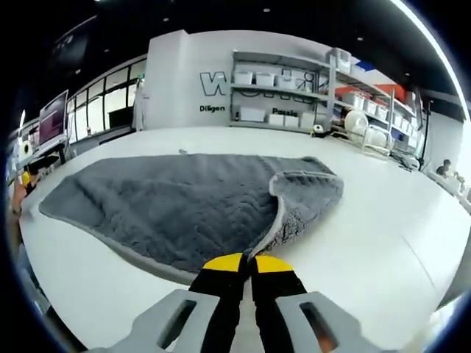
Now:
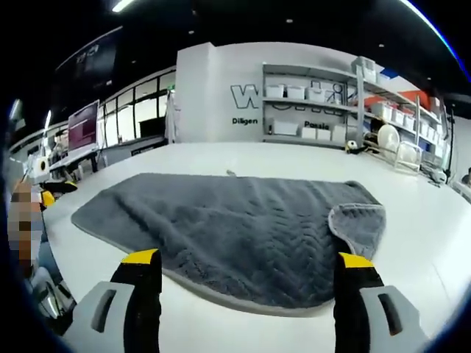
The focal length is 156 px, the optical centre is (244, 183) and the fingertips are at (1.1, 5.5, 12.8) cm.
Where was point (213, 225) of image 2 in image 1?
[151, 194]
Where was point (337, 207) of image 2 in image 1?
[281, 173]
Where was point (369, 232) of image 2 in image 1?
[319, 200]
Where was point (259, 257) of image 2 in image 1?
[186, 222]
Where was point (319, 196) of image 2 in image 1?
[267, 169]
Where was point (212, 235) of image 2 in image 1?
[148, 203]
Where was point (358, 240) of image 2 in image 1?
[305, 207]
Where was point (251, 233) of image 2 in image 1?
[185, 200]
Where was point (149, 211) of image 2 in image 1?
[100, 187]
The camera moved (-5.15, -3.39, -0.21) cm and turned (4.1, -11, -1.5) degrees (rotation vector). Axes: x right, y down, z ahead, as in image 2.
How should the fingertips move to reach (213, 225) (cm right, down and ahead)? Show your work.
In image 1: (151, 194)
Lens distortion: too large to triangulate
Estimated depth ≈ 22.7 cm
Right of the camera ≈ -4.7 cm
Down from the camera ≈ 6.4 cm
From the fingertips = (right, down, depth) - fingertips = (-4.7, 6.4, 22.7) - (1.1, 5.5, 12.8) = (-5.8, 0.9, 9.9) cm
Between the fingers? no
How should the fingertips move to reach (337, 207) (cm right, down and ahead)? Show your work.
In image 1: (281, 173)
Lens distortion: too large to triangulate
Estimated depth ≈ 22.6 cm
Right of the camera ≈ 15.7 cm
Down from the camera ≈ 4.0 cm
From the fingertips = (right, down, depth) - fingertips = (15.7, 4.0, 22.6) - (1.1, 5.5, 12.8) = (14.6, -1.5, 9.8) cm
Between the fingers? no
